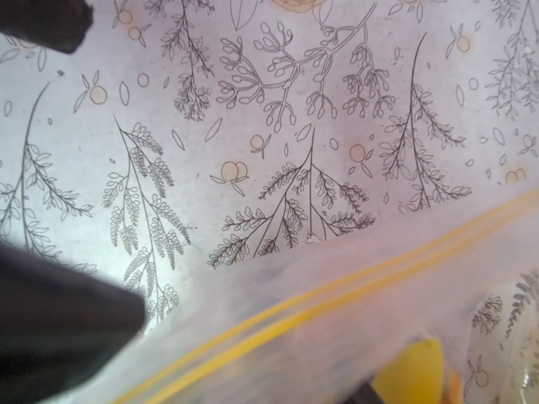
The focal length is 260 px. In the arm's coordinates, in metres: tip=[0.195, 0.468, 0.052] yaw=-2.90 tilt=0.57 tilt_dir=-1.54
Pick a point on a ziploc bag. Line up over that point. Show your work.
Ziploc bag: at (204, 378)
Spot straight below the gripper: (257, 341)
Gap right in the picture ~ -0.025 m
Gap up in the picture ~ -0.014 m
Picture right, in the arm's axes = (cos(yaw), sin(yaw)) = (cos(-2.90), sin(-2.90)) = (-0.971, -0.239)
Picture up, in the arm's axes = (-sin(yaw), cos(yaw)) = (0.239, -0.971)
Move = gap right * picture right + gap up * picture up = -0.025 * (-0.971, -0.239) + (-0.014) * (0.239, -0.971) = (0.021, 0.020) m
Goal = tip + move = (0.195, 0.468) + (0.021, 0.020) = (0.216, 0.488) m
Length of the move = sqrt(0.021**2 + 0.020**2) = 0.029 m
Lined up before the move (within 0.02 m)? 0.029 >= 0.02, so no
